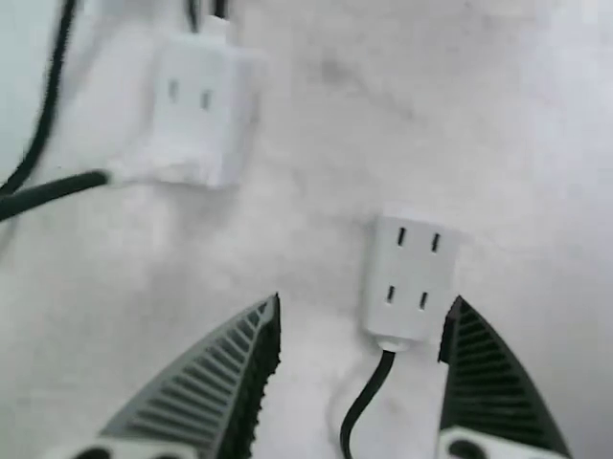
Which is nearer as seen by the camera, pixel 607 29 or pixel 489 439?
pixel 489 439

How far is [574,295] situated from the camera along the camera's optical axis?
0.552 feet

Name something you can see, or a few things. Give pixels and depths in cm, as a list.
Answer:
- white outlet socket [407, 278]: 15.8 cm

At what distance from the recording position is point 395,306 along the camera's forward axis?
0.523 feet

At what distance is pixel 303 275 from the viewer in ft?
0.585

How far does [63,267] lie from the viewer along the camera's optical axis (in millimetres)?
189

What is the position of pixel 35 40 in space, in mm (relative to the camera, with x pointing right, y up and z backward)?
(-106, 74, -168)

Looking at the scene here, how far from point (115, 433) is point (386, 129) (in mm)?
129

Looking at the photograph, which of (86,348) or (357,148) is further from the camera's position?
(86,348)

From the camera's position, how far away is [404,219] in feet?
0.513

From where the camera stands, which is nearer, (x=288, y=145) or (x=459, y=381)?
(x=459, y=381)

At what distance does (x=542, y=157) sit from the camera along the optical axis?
0.520 feet

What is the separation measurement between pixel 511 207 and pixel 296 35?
0.335 feet

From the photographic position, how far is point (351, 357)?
184mm

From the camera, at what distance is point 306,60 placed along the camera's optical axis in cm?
15.9

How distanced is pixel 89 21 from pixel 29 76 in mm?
34

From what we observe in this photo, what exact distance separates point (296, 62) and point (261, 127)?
2.7 centimetres

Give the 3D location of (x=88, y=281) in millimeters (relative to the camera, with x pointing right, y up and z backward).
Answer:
(-96, -22, -189)
